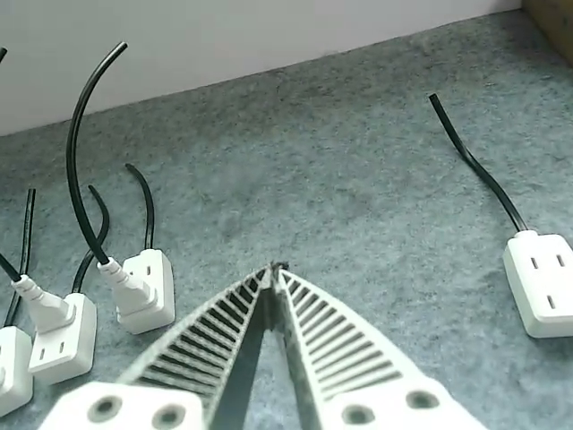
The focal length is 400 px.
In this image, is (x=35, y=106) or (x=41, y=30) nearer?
(x=41, y=30)

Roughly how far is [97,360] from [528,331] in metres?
0.24

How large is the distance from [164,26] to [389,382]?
0.41 meters

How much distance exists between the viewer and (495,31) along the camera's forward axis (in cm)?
38.2

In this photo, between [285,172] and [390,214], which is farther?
[285,172]

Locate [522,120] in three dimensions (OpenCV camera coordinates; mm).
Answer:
(175, -69, 299)

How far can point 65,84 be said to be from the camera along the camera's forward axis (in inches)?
17.13

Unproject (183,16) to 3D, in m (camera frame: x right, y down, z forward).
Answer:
(-0.098, -0.190, 0.390)

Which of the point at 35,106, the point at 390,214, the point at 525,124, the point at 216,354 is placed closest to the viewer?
the point at 216,354

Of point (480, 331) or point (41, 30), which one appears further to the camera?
point (41, 30)

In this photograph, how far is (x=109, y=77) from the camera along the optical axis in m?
0.43

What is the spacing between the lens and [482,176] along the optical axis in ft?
0.89

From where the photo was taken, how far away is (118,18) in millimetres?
388

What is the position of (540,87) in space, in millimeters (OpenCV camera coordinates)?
(200, -100, 319)

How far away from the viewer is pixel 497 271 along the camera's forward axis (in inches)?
8.91

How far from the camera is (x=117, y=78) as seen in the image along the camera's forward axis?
433 mm

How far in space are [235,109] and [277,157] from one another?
0.09m

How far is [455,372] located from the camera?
197mm

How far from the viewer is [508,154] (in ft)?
0.92

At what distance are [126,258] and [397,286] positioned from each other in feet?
0.63

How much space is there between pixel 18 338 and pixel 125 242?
92 millimetres

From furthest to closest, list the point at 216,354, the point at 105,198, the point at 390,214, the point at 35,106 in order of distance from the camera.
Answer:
the point at 35,106
the point at 105,198
the point at 390,214
the point at 216,354

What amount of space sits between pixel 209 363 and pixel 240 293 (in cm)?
2.9
